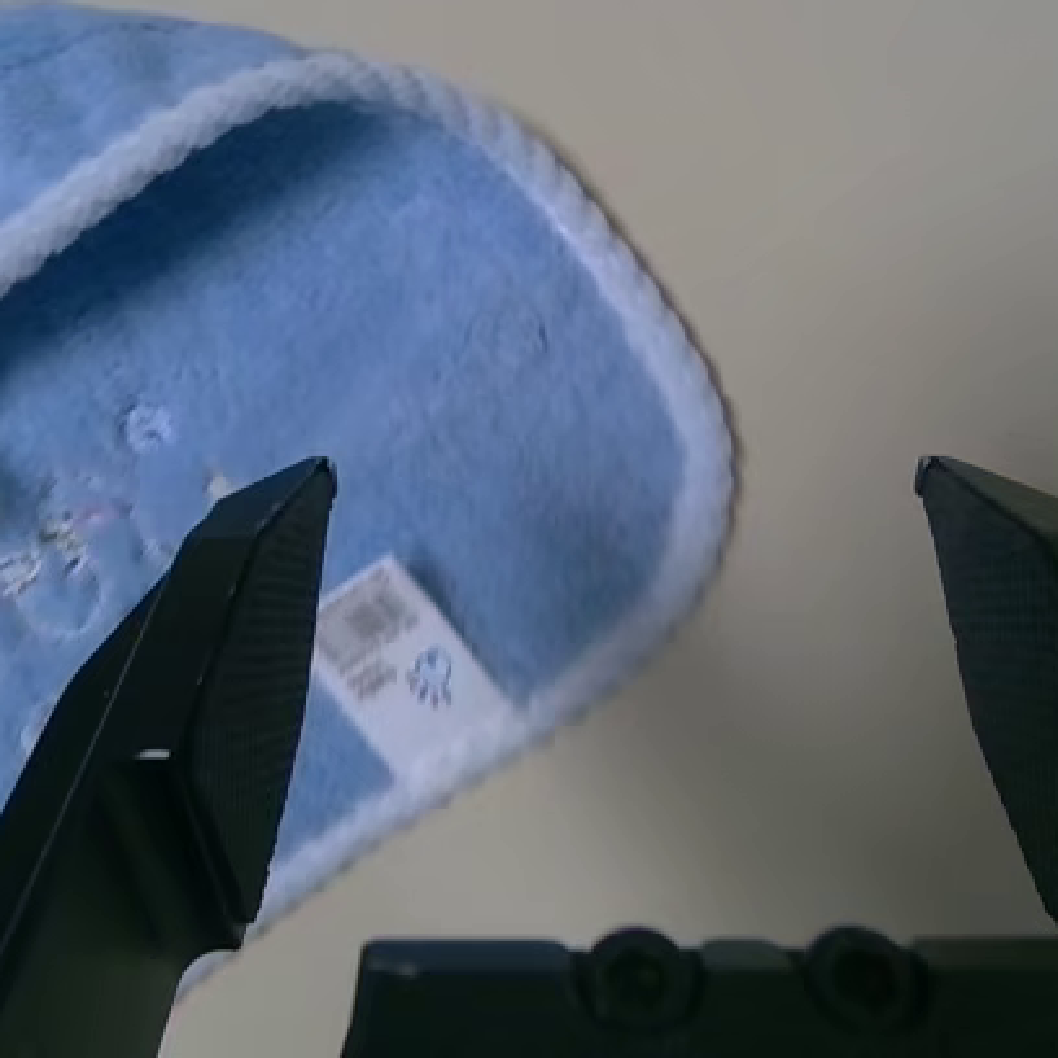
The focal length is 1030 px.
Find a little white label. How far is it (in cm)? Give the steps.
Position in the image: (390, 657)
Opposite edges: (337, 588), (453, 742)
Size in the image = sqrt((453 - 337)**2 + (742 - 588)**2) = 193 px
True size ~ 3.4 cm
Depth = focal length * true size / size in the image = 1030 * 3.4 / 193 = 18.1 cm
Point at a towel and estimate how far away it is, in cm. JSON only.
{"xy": [73, 268], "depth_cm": 18.8}
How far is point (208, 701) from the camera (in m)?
0.084
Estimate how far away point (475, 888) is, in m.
0.178
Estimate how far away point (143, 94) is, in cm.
17.8
